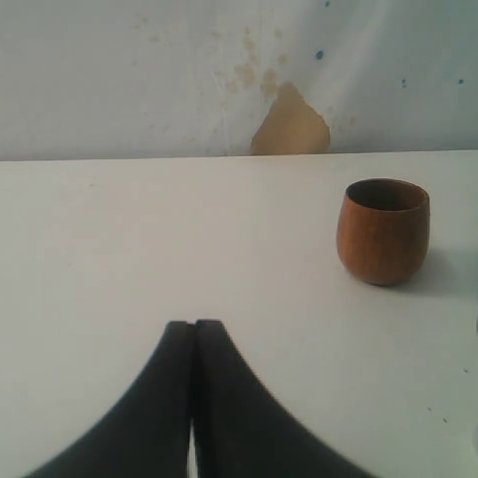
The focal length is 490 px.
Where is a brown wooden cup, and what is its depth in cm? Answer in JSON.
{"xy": [384, 214], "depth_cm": 38.1}
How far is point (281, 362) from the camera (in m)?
0.354
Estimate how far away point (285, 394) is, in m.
0.329
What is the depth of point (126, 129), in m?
0.735
